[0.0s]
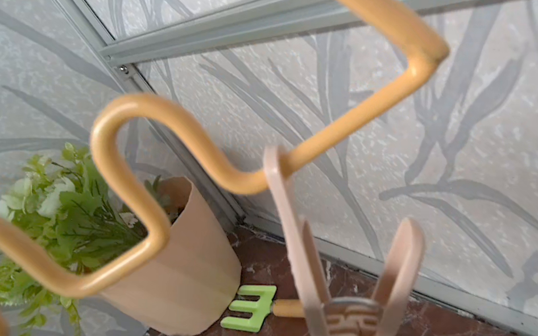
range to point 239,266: 71.7 cm
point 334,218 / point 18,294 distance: 41.8 cm
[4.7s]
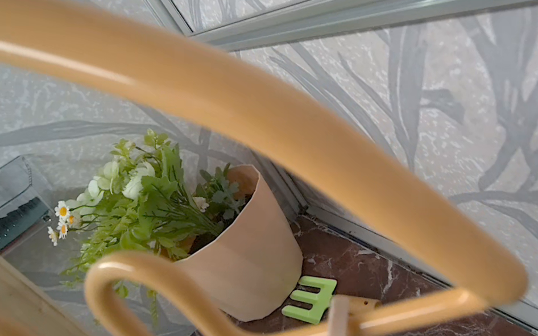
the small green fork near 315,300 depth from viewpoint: 62.7 cm
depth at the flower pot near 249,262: 60.8 cm
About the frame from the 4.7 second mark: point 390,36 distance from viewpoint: 33.5 cm
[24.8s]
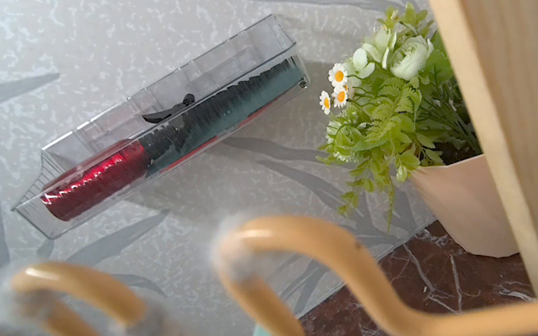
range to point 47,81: 54.7 cm
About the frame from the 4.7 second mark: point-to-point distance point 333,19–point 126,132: 50.1 cm
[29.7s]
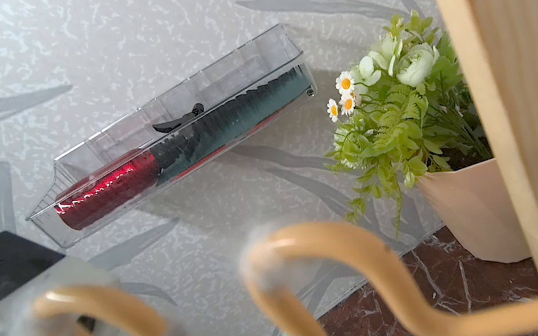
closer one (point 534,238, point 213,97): point 534,238
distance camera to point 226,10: 52.7 cm
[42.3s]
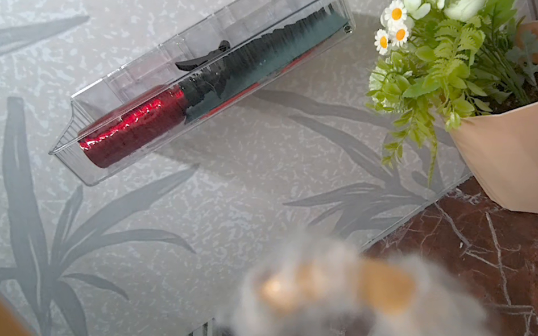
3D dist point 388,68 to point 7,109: 47.5 cm
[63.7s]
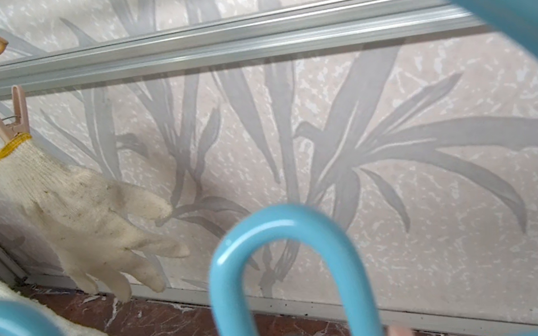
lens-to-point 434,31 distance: 29.2 cm
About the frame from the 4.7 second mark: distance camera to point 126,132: 72.5 cm
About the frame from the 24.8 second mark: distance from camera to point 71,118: 56.8 cm
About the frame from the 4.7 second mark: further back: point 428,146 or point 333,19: point 428,146
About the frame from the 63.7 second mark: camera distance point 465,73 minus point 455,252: -12.9 cm
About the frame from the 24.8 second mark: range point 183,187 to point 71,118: 16.8 cm
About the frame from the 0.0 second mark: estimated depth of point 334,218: 61.4 cm
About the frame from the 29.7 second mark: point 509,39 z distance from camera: 7.3 cm
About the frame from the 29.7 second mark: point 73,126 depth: 57.4 cm
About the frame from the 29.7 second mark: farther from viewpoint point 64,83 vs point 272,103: point 64,83
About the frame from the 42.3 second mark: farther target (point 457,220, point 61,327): point 61,327
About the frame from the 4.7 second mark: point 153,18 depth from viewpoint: 70.3 cm
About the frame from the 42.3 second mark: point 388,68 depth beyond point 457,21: 7.4 cm
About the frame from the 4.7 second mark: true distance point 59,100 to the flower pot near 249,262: 38.4 cm
